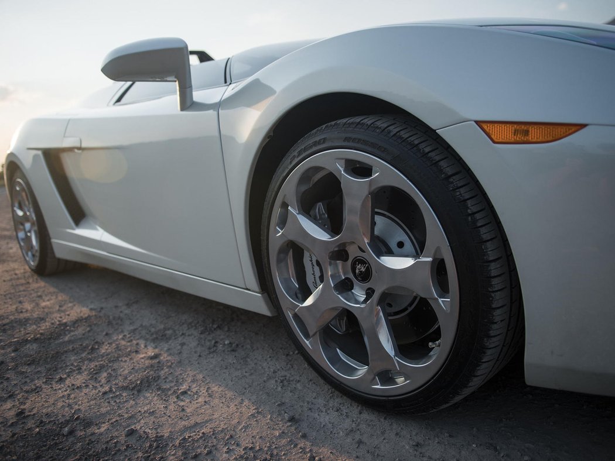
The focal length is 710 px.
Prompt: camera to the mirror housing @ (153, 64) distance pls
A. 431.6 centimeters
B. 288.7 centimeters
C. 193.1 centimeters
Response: C

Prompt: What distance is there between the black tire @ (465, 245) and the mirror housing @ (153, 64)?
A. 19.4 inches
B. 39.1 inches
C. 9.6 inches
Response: B

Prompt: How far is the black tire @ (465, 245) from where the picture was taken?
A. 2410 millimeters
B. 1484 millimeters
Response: B

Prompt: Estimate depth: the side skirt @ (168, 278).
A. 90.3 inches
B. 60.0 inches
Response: A

